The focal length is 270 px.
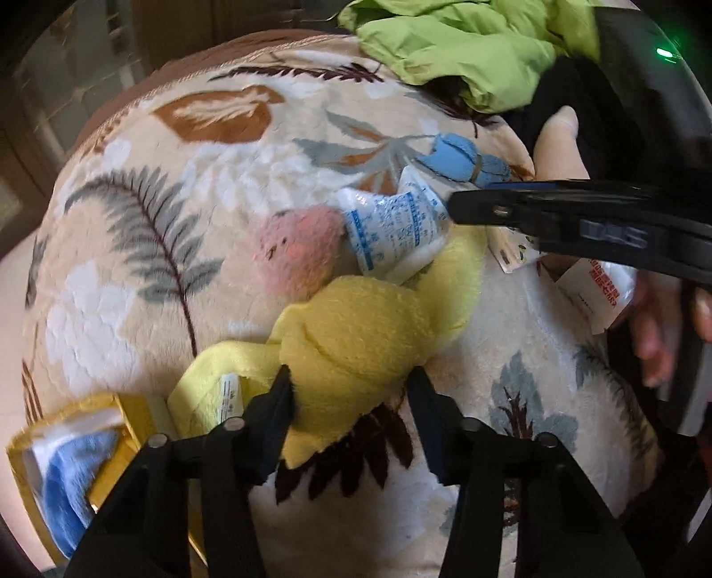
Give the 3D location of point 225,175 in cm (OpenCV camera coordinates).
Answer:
(-9.4, -9.2, 17.0)

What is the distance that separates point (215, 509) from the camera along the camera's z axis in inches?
1.66

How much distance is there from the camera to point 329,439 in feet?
0.353

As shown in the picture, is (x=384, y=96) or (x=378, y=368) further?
(x=384, y=96)

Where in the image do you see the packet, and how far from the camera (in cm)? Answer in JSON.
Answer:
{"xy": [392, 231], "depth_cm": 15.6}

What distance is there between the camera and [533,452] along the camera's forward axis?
6.1cm

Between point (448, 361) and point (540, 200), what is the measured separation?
0.106 m

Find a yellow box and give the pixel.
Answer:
[67,427]

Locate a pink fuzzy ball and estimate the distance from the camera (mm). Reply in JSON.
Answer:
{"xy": [303, 249], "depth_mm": 120}

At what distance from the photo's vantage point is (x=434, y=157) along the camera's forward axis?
0.654ft

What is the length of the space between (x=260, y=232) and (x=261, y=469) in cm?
11.1

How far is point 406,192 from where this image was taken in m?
0.152

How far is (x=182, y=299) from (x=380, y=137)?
0.208 m

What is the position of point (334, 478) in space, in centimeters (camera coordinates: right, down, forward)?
(-1.0, 9.2, 12.1)

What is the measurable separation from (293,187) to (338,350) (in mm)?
128

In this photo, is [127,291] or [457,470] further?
[127,291]

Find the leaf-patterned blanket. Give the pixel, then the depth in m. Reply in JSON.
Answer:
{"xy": [178, 187], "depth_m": 0.162}

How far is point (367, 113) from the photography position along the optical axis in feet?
0.766

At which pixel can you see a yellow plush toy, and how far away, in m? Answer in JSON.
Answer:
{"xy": [356, 338], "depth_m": 0.097}

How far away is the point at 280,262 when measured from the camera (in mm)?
123

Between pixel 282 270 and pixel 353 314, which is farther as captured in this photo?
pixel 282 270

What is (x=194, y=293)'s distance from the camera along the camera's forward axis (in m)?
0.141
